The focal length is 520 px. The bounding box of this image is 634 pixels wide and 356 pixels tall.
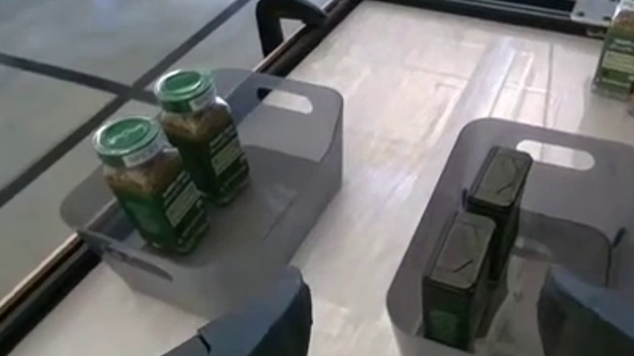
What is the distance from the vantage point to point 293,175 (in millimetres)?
484

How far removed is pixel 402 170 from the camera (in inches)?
18.65

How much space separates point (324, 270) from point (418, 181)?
12.4 cm

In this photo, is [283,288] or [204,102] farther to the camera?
[204,102]

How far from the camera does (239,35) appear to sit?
247.3cm

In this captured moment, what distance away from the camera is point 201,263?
423 mm

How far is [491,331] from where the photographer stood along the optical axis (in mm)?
343

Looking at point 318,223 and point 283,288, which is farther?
point 318,223

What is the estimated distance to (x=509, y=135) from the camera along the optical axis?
379mm

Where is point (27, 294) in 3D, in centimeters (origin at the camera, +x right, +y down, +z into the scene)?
(-21.6, 8.8, 40.6)

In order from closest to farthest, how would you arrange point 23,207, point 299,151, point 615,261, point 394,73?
point 615,261
point 299,151
point 394,73
point 23,207

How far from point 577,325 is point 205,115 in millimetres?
365

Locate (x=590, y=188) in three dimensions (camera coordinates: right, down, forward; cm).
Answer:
(20.9, 0.7, 37.2)

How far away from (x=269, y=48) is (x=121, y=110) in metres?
1.595

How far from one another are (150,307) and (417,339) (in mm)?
226

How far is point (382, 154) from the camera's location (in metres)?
0.494

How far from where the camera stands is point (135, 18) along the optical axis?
108.33 inches

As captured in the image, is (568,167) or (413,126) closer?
(568,167)

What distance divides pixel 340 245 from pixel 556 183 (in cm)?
17.9

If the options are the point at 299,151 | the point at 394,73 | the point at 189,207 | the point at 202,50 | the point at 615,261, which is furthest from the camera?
the point at 202,50

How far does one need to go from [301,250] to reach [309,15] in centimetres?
34.3

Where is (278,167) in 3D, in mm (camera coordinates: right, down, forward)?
(-35, -9, 494)

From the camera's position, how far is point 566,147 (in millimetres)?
366
